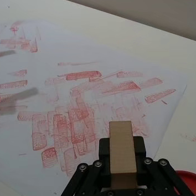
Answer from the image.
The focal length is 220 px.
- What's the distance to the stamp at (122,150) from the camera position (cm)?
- about 15.1 cm
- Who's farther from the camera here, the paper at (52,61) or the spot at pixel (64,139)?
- the paper at (52,61)
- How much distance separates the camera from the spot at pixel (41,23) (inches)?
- about 13.7 in
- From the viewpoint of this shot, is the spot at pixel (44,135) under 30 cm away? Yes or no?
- yes
